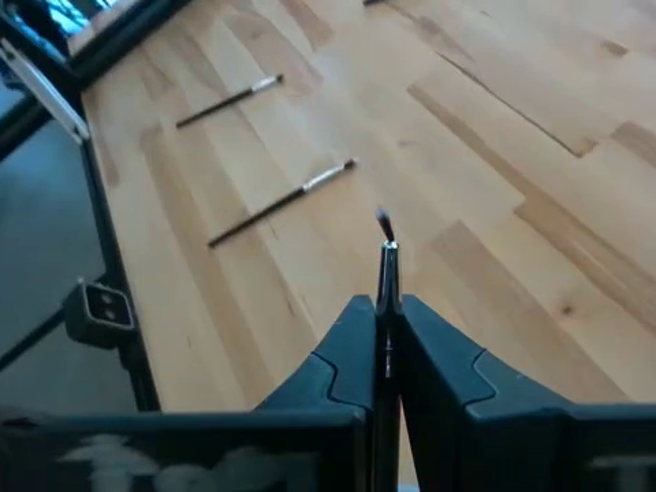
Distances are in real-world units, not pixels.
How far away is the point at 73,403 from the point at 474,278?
168.8 cm

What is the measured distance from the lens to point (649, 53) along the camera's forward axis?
0.303 meters

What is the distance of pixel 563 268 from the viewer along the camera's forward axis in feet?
0.889

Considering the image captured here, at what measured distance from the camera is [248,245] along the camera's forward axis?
0.395 m

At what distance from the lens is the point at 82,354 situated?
165.4 cm

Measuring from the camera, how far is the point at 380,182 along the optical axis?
361 mm

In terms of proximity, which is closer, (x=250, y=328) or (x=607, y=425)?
(x=607, y=425)

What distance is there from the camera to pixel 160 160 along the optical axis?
0.508m

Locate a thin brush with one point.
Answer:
(386,279)

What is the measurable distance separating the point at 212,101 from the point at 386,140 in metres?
0.238

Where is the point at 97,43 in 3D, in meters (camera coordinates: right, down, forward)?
(-0.340, -0.301, 0.670)

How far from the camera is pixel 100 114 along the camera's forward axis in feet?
2.028

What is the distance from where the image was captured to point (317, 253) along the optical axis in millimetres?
359

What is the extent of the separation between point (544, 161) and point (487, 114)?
0.210 ft

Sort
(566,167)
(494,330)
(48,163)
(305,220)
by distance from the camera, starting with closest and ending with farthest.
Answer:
(494,330) < (566,167) < (305,220) < (48,163)

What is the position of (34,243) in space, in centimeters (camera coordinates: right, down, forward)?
(-136.0, -0.9, 212.4)

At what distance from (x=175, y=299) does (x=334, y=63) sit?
276 mm
